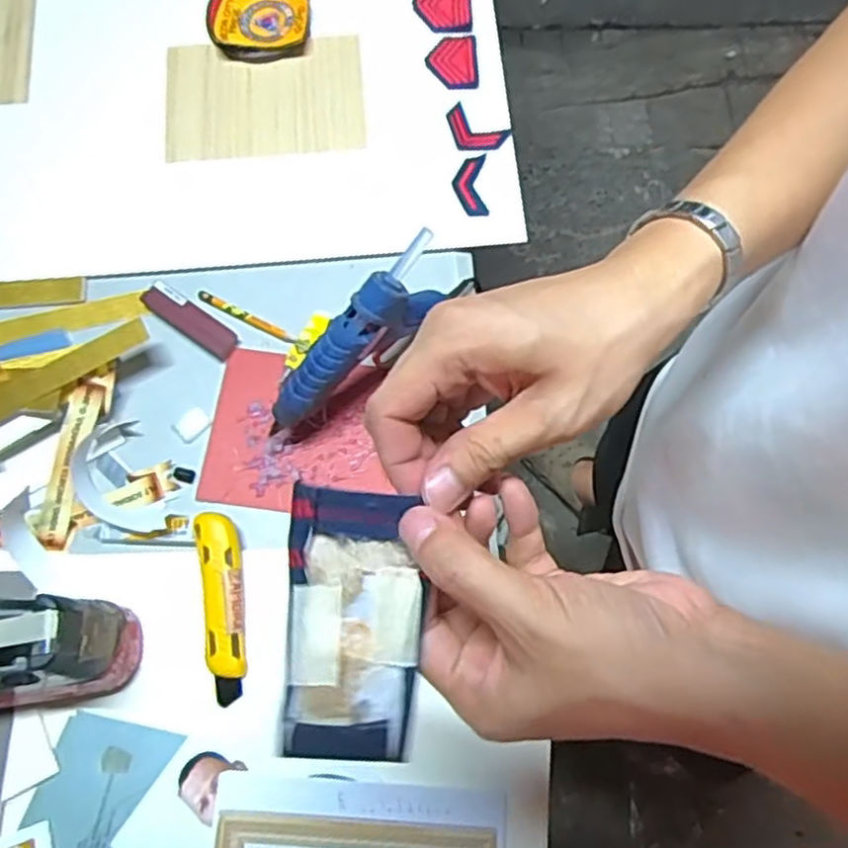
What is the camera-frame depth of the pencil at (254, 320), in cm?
67.2
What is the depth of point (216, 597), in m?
0.579
